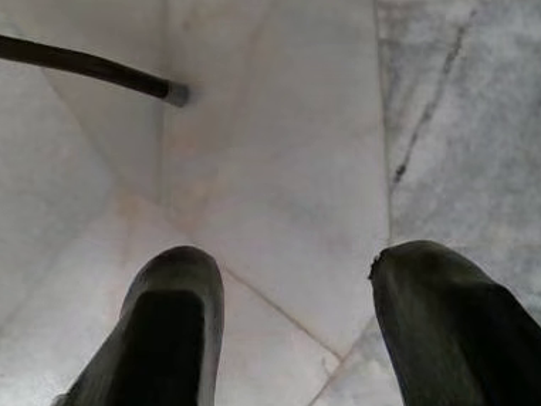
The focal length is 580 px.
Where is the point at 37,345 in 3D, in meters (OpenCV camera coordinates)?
(-0.258, 0.158, 0.614)

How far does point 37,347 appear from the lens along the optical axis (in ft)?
2.014

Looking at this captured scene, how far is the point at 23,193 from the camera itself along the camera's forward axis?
616 mm

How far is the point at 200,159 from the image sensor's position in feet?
2.105

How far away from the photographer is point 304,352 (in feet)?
2.117

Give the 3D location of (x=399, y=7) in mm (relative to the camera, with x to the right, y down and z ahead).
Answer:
(147, -225, 683)

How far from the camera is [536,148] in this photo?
686mm

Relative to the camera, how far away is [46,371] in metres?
0.613

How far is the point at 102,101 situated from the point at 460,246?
0.438m

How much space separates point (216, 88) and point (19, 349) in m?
0.365

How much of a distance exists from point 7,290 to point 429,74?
537mm

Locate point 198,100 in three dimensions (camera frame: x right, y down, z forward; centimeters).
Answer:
(-8.2, -11.6, 64.5)

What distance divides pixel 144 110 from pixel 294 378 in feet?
1.130

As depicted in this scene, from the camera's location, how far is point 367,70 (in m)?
0.670

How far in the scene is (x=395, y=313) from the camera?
0.094m

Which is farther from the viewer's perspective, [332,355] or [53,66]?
[332,355]

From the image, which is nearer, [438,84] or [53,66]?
[53,66]

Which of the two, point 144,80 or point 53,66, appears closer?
point 53,66

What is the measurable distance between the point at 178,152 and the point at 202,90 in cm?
7.6

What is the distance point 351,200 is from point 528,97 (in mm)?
239

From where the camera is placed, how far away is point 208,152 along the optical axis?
0.643 meters

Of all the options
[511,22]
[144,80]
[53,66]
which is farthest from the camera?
[511,22]

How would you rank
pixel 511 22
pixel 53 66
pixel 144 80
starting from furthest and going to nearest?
pixel 511 22
pixel 144 80
pixel 53 66
